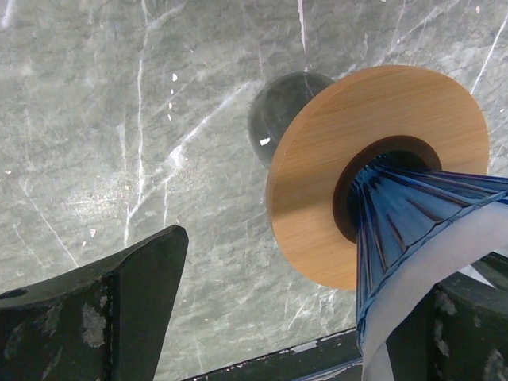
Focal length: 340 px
How much lateral travel brings the tool tip in line with the blue ribbed cone seen at (422, 214)? Reply in plain English.
About 4.9cm right.
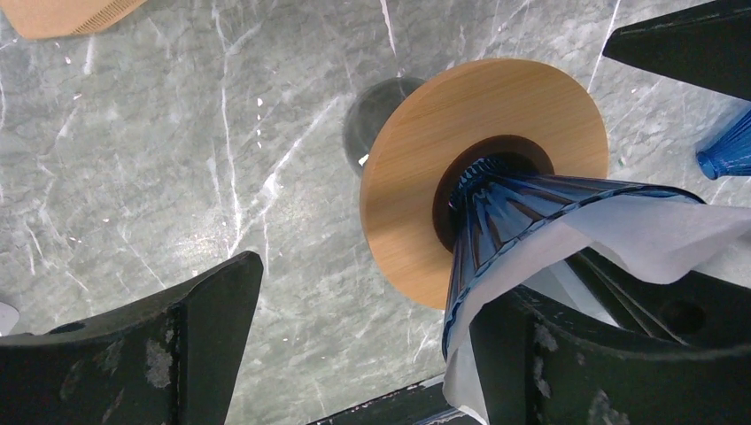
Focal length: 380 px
How much lateral travel brings the tool tip in line with the blue ribbed dripper? Reply in plain English.
About 5.0cm right.
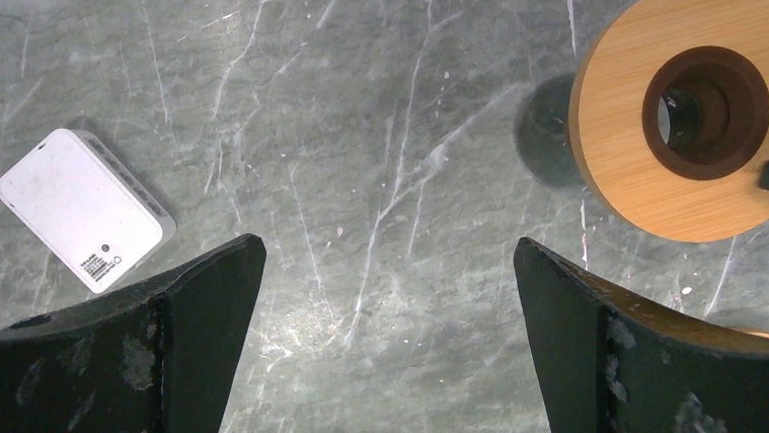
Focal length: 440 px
How much lateral travel brings the tool tip in line with the dripper seen at (614, 119)? Reply in plain English.
About 10.0cm right.
